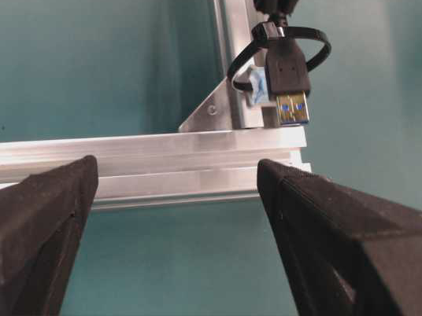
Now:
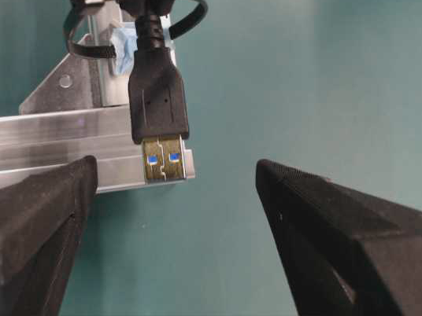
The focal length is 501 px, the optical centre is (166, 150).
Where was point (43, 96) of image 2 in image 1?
[196, 120]
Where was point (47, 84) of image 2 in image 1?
[199, 111]
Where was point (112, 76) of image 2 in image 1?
[249, 106]
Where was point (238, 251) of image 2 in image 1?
hidden
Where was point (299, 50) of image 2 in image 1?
[386, 96]
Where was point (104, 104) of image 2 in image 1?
[242, 127]
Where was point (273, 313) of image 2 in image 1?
hidden
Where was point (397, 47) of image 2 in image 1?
out of view
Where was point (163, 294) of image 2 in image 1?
[282, 287]
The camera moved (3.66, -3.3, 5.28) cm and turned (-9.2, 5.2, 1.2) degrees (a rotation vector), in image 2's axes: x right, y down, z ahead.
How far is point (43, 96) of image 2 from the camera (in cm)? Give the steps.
Same point in image 1: (196, 120)
Lens distortion: small
Without the rotation = (196, 120) rotated by (9.2, -5.2, -1.2) degrees = (149, 38)
Parallax in x = 149 - 43 = 106 px
Pixels from centre = 149 - 166 = -17 px
Depth = (focal length × move right - pixels from centre × move ahead) / parallax = (501 × 3.66 - (-17) × 5.28) / 106 = (1833.66 - (-89.76)) / 106 = 1923.42 / 106 = 18.1 cm
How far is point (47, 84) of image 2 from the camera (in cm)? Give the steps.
Same point in image 1: (199, 111)
Lens distortion: small
Without the rotation = (199, 111) rotated by (9.2, -5.2, -1.2) degrees = (152, 28)
Parallax in x = 152 - 47 = 105 px
Pixels from centre = 152 - 166 = -14 px
Depth = (focal length × move right - pixels from centre × move ahead) / parallax = (501 × 3.66 - (-14) × 5.28) / 105 = (1833.66 - (-73.92)) / 105 = 1907.58 / 105 = 18.2 cm
